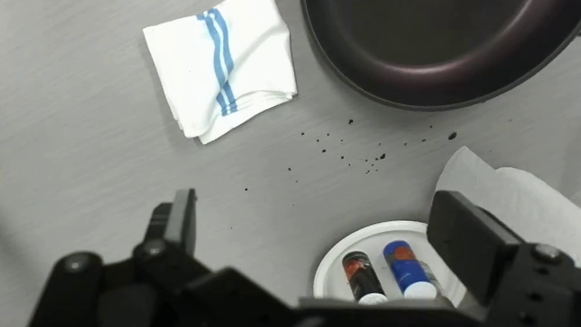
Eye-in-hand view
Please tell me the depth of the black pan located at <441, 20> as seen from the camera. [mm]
Somewhere near 495 millimetres.

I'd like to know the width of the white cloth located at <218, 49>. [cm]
16.8 centimetres

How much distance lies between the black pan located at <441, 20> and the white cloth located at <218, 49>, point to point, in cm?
I'd say 26.1 centimetres.

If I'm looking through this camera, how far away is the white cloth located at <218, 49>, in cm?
I'd say 52.3 centimetres.

